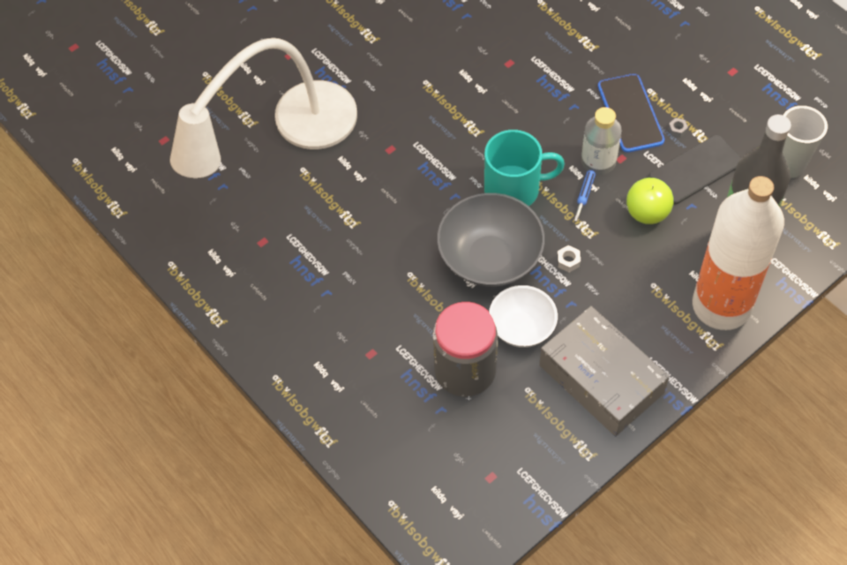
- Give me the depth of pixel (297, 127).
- 222 cm
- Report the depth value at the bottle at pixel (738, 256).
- 186 cm
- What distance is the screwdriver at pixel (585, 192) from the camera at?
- 215 cm
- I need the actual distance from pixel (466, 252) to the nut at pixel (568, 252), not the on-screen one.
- 15 cm
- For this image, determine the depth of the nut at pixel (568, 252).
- 210 cm
